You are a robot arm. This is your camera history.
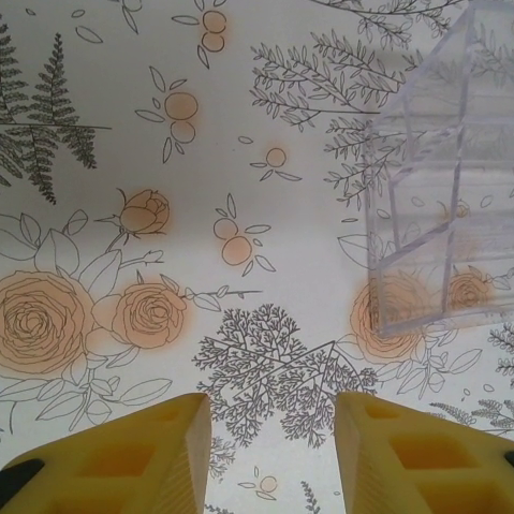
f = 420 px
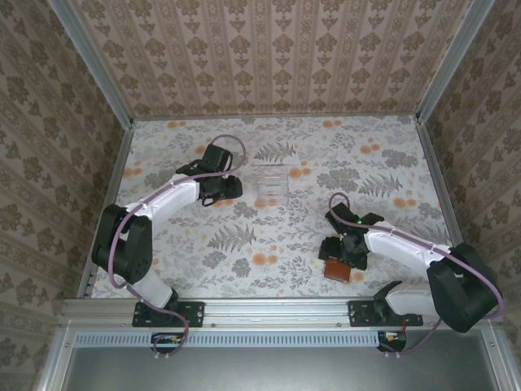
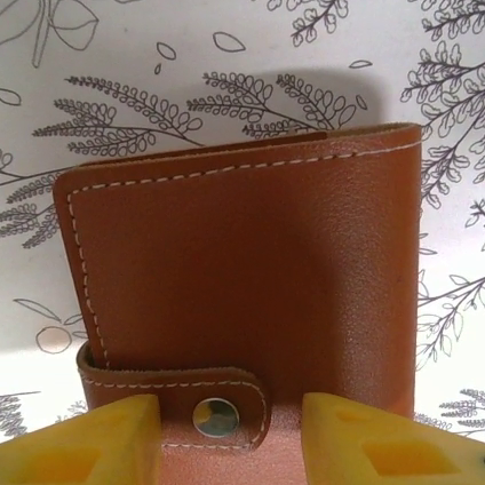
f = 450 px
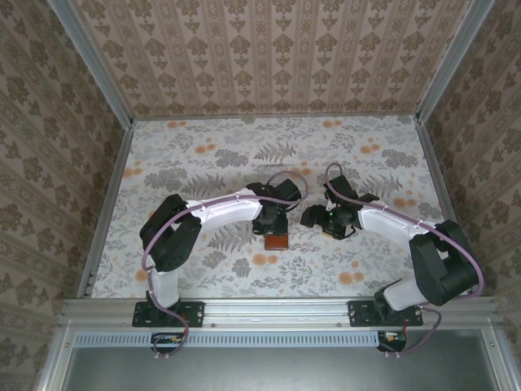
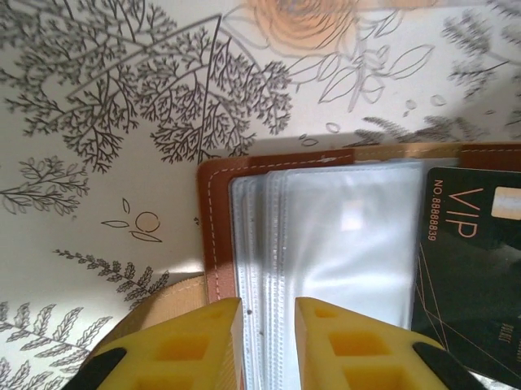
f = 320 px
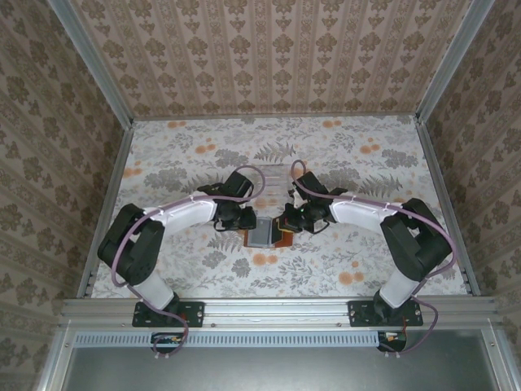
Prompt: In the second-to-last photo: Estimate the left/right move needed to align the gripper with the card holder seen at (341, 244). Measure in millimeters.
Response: 26 millimeters to the right

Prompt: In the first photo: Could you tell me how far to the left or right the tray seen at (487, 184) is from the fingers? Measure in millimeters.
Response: 107 millimeters to the right

